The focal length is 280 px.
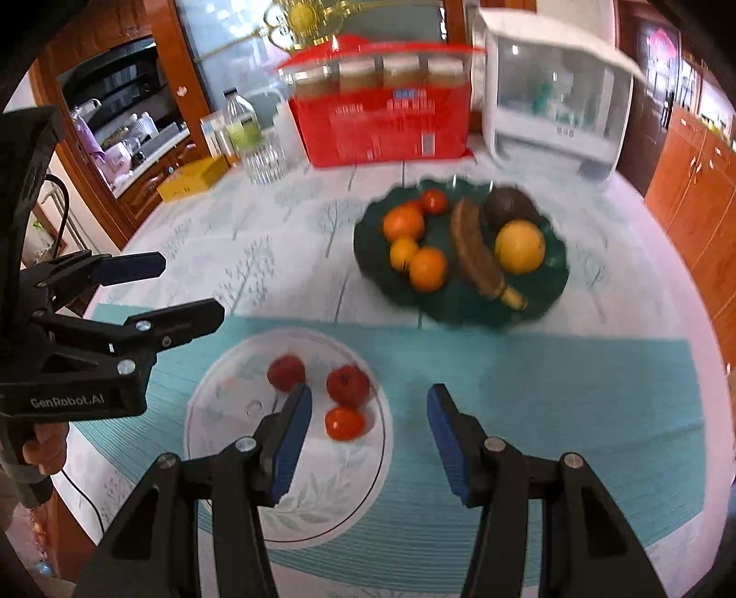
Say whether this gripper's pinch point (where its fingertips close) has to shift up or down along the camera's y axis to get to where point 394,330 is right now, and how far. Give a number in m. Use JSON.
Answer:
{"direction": "up", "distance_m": 0.024}

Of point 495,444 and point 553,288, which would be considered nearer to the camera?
point 495,444

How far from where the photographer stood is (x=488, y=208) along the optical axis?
0.922 feet

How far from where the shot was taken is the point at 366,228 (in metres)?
0.309

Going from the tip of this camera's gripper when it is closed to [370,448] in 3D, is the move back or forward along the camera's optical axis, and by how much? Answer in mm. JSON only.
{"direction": "forward", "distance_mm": 72}

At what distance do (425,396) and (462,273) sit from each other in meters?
0.120

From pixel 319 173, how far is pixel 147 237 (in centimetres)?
40.2

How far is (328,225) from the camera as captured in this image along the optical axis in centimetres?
35.7

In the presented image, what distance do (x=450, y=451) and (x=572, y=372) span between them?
20.1 cm

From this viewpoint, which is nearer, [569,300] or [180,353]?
[569,300]

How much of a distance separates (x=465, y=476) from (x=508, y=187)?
0.312 meters

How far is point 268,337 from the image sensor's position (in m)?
0.271

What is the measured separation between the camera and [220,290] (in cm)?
32.1

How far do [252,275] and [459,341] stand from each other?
9.86 inches

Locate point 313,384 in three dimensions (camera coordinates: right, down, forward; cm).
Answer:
(-4.8, 6.0, 23.7)

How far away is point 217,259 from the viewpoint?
35.6cm

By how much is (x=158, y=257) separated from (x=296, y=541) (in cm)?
23.8

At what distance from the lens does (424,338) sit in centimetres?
24.9

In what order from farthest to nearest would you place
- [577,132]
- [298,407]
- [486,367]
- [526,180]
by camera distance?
[526,180], [577,132], [486,367], [298,407]

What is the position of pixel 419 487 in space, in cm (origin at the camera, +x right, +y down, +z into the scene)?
(3.8, 12.8, 17.9)

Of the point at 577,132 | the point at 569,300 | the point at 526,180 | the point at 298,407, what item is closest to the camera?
the point at 298,407

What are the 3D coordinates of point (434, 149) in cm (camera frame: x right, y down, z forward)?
(11.1, -28.3, 40.6)

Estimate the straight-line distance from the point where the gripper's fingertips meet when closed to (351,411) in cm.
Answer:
8.0

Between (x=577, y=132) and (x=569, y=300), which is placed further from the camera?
(x=577, y=132)

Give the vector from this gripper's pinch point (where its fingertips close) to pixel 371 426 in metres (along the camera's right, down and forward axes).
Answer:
(0.001, 0.051, 0.082)

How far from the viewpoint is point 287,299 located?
295 millimetres

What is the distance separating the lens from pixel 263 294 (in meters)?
0.305
